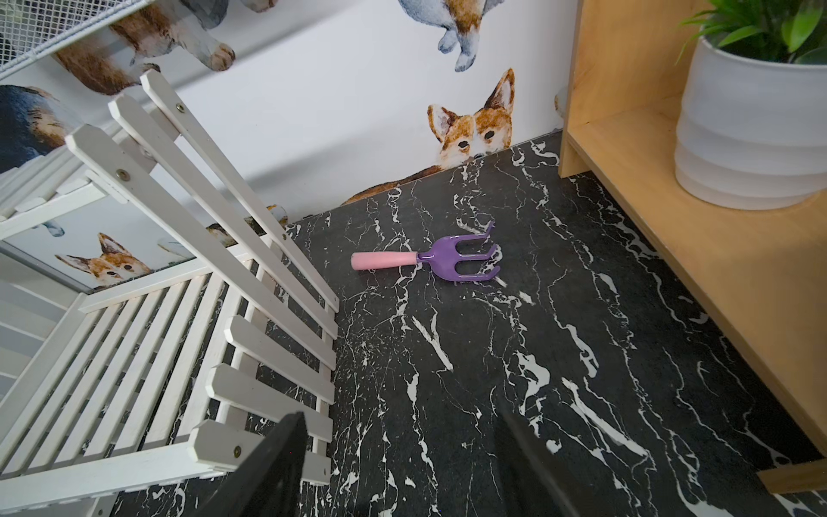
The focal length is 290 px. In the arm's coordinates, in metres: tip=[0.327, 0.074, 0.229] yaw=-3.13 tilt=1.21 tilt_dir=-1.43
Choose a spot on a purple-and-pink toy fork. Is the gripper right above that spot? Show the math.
Purple-and-pink toy fork: pixel (430, 259)
Spot straight below the gripper: (480, 495)
Gap right in the picture: about -0.027 m
Gap up in the picture: about 0.244 m
Picture right, in the arm's axes = (cos(yaw), sin(yaw)) = (cos(-3.13), sin(-3.13)) = (-1.000, -0.012)
Picture up, in the arm's axes = (-sin(yaw), cos(yaw)) = (0.012, -1.000)
Move = gap right * picture right + gap up * picture up = -0.027 * (-1.000, -0.012) + 0.244 * (0.012, -1.000) = (0.030, -0.244) m
Goal = tip + move = (0.327, 0.074) + (0.030, -0.244) = (0.357, -0.170) m
Length of the move = sqrt(0.030^2 + (-0.244)^2) = 0.246 m
Lined up (within 0.02 m)? 0.246 >= 0.02, so no
